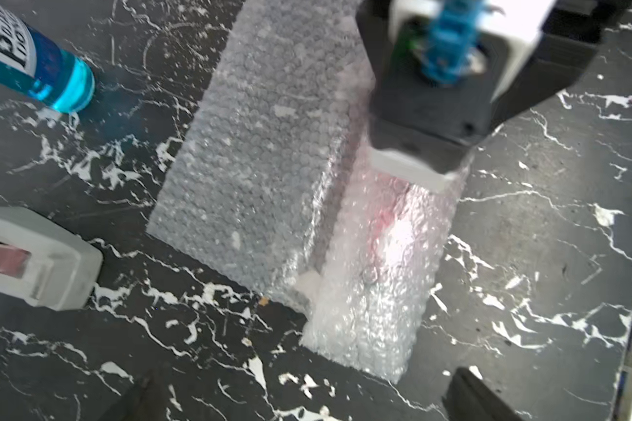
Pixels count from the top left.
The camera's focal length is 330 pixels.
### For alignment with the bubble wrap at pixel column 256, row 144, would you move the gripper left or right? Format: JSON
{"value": "left"}

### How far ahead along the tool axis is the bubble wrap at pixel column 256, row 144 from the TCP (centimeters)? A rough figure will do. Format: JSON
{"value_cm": 22}

